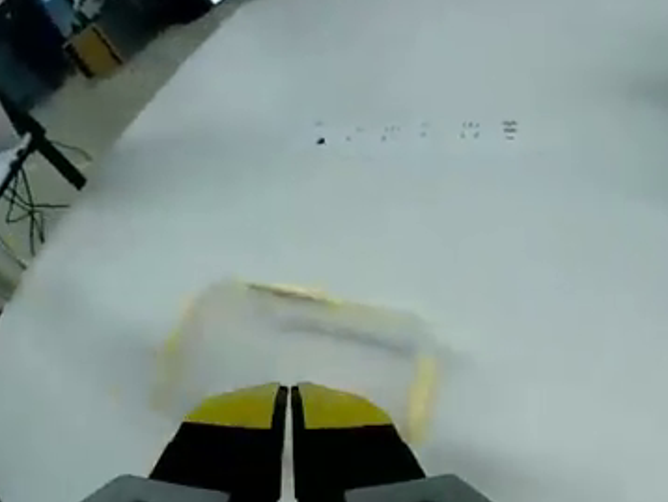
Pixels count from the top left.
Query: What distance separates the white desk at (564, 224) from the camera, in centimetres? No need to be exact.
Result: approx. 28 cm
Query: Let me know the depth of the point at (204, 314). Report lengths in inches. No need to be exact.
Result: approx. 14 in
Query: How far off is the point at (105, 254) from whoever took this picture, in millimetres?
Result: approx. 479 mm
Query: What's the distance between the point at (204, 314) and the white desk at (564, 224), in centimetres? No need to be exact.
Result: approx. 32 cm
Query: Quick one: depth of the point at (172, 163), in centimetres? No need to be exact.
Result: approx. 55 cm
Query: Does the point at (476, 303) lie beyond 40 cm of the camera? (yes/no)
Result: no
